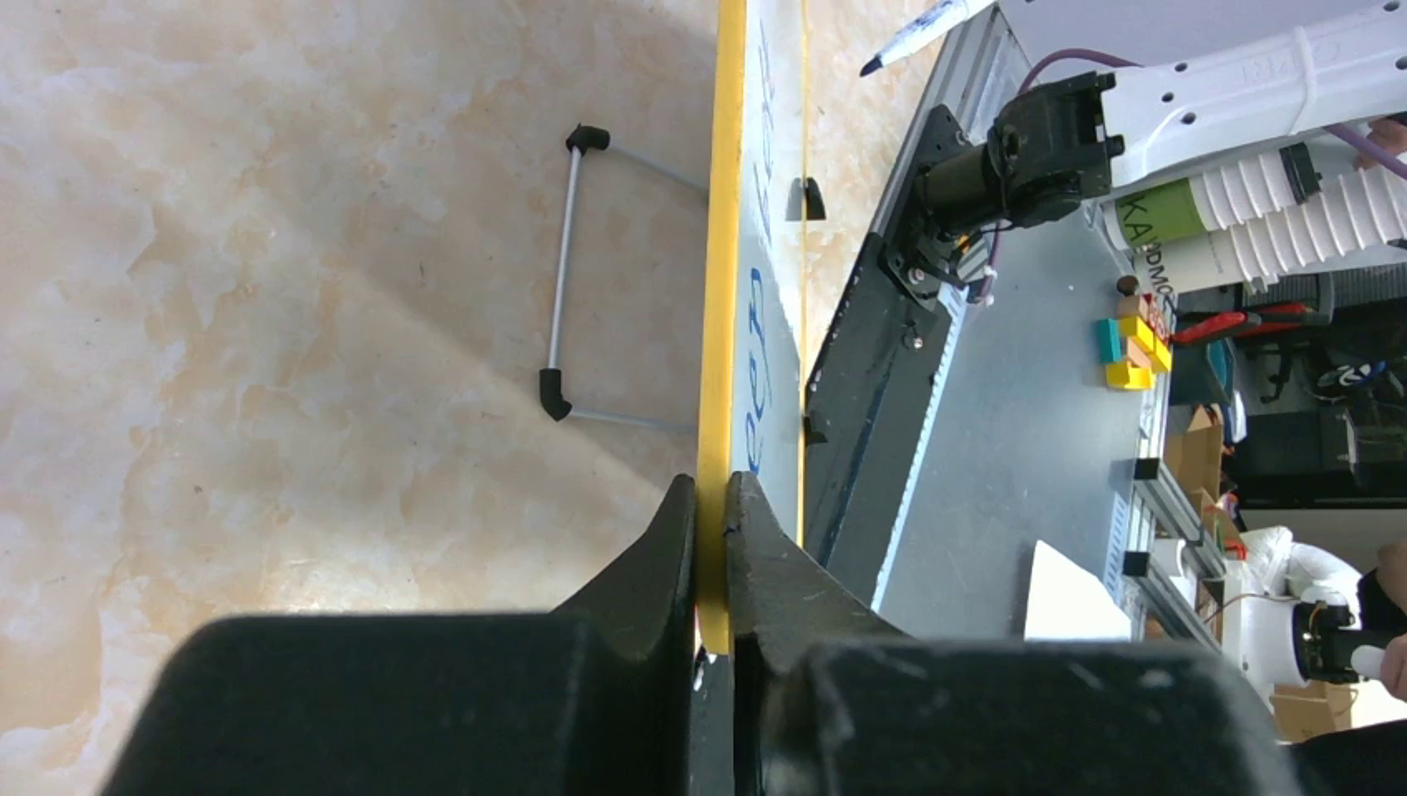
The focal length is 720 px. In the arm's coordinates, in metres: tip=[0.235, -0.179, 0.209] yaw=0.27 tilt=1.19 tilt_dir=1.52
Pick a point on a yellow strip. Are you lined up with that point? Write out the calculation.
Yellow strip: pixel (725, 173)
Where the gripper would land, going straight down: (418, 518)
Gap right in the picture ≈ -0.005 m (measured parallel to the ground, though from here the point appears right of the landing spot)
Gap up in the picture ≈ 0.067 m
Picture right, in the arm's axes = (cos(yaw), sin(yaw)) = (cos(0.27), sin(0.27)) = (0.964, 0.267)
Picture up, in the arm's axes = (-sin(yaw), cos(yaw)) = (-0.267, 0.964)
Move = gap right × picture right + gap up × picture up = -0.005 × (0.964, 0.267) + 0.067 × (-0.267, 0.964) = (-0.023, 0.063) m
Goal = tip + move = (0.235, -0.179) + (-0.023, 0.063) = (0.212, -0.116) m
Distance to move = √((-0.023)² + 0.063²) = 0.067 m
Lined up (within 0.02 m)? 0.067 ≥ 0.02, so no
